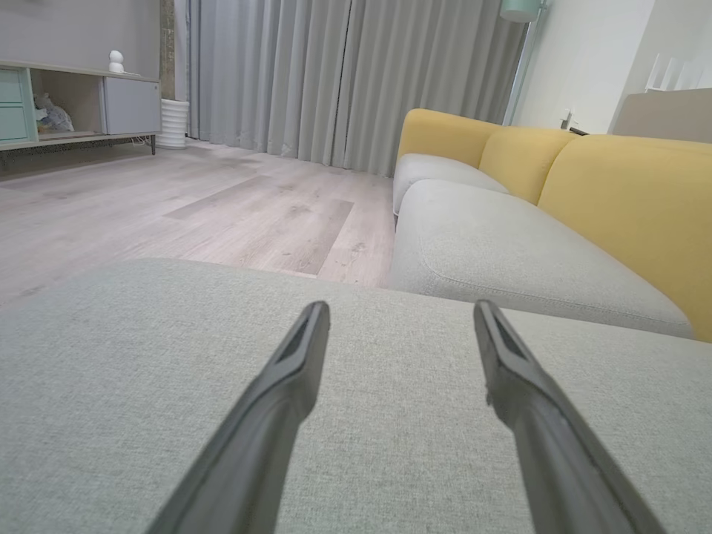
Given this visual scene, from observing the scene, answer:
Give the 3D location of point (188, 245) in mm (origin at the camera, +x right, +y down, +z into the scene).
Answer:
(-595, -74, 1370)

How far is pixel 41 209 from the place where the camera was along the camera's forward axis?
1481mm

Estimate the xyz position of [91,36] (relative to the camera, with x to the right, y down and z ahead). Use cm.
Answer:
(-159.8, -139.7, 235.2)

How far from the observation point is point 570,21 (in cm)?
222.1

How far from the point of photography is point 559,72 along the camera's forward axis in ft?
7.442

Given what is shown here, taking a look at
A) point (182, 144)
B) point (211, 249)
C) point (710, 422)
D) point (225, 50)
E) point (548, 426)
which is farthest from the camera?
point (225, 50)

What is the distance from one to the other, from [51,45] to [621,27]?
2987mm

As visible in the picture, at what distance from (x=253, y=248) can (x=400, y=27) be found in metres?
2.747

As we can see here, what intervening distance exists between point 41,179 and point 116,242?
0.877m

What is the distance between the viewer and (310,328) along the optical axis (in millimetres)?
92

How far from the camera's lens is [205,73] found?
343.8cm

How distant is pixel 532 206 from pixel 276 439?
1.417m

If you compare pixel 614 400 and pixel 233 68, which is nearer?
pixel 614 400

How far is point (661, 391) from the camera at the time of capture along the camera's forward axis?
290mm

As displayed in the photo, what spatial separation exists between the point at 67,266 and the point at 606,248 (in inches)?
61.82

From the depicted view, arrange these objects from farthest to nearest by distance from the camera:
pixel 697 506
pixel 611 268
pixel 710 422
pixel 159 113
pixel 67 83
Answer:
pixel 159 113
pixel 67 83
pixel 611 268
pixel 710 422
pixel 697 506

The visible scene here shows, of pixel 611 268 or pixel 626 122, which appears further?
pixel 626 122

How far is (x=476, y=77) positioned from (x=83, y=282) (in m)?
3.599

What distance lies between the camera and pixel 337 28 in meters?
3.209

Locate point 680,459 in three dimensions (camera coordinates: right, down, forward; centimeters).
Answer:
(22.8, 13.6, 21.8)

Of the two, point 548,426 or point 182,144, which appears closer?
point 548,426

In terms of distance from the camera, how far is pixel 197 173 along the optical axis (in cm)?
241.9

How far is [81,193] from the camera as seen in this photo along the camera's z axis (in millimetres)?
1717
